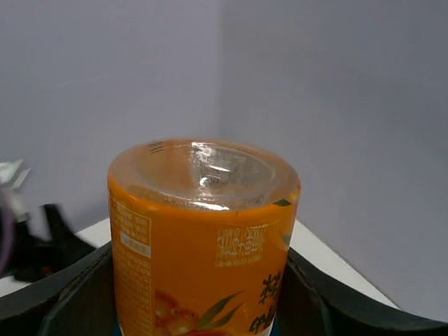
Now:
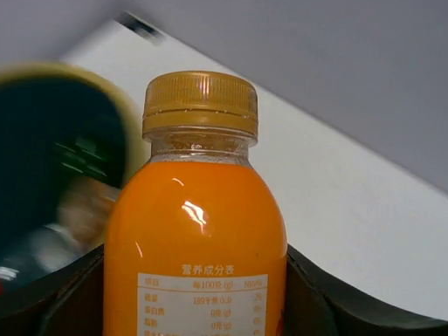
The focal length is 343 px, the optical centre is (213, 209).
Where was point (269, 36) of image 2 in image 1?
[358, 224]
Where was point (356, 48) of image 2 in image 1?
[439, 260]
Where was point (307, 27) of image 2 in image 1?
[396, 231]
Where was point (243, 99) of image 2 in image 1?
moved
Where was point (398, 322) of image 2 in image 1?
on the gripper
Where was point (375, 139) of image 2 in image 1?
hidden
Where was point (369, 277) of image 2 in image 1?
out of view
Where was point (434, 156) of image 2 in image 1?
out of view
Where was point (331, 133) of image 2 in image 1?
hidden
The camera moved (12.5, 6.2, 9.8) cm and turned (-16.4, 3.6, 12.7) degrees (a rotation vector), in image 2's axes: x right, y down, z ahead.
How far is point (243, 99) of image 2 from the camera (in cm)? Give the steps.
Same point in image 1: it moved, so can't triangulate
Depth by eye: about 10.6 cm
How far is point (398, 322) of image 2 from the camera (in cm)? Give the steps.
Same point in image 1: it moves with the camera, so can't triangulate
Depth by eye: about 6.1 cm
